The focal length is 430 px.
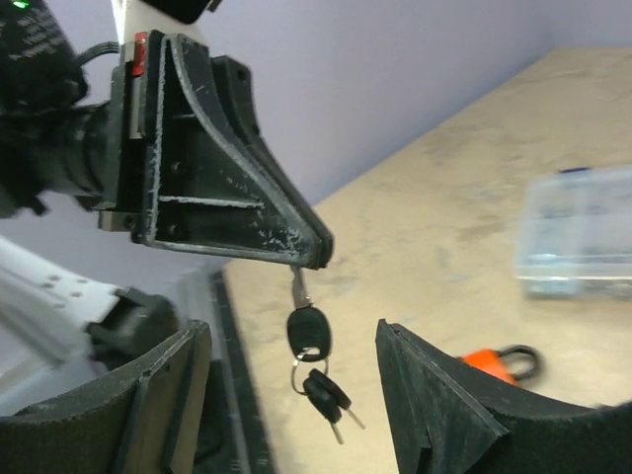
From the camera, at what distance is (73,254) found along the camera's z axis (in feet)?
2.25

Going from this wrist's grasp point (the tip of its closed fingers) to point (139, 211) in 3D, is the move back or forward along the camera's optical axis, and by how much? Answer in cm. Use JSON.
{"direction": "forward", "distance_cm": 5.5}

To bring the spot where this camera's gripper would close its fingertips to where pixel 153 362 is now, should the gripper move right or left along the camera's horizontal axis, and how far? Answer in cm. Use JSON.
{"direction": "left", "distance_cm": 2.8}

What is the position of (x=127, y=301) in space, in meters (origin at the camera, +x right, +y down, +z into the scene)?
(-0.196, 0.067, 0.436)

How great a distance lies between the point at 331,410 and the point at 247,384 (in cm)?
36.2

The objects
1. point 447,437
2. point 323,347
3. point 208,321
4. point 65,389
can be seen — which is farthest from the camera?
point 65,389

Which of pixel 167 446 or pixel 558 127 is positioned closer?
pixel 167 446

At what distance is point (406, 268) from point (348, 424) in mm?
196

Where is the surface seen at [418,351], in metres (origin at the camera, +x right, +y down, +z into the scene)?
(0.024, 0.027, 0.102)

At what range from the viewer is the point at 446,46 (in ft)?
2.38

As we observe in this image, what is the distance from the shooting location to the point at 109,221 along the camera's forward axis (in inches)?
7.44

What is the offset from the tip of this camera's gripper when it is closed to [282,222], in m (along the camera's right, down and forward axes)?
(-0.007, -0.034, 0.033)

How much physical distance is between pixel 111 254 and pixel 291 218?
0.62 m

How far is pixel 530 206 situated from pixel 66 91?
404 millimetres

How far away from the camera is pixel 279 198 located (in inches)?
7.16

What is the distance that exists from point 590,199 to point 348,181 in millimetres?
421

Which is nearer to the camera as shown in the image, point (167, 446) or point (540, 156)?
point (167, 446)

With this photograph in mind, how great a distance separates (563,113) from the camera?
0.60m

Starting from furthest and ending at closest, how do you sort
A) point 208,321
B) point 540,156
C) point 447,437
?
point 208,321 > point 540,156 > point 447,437

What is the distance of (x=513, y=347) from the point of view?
35.8cm

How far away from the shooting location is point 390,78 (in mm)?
716

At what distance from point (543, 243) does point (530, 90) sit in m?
0.41

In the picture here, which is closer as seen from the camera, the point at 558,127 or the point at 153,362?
the point at 153,362

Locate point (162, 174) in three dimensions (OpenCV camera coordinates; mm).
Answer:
(-71, -29, 195)

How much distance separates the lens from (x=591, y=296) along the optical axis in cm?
36.8

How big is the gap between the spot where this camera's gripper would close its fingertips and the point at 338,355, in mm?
323

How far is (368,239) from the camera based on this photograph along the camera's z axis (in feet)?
1.93
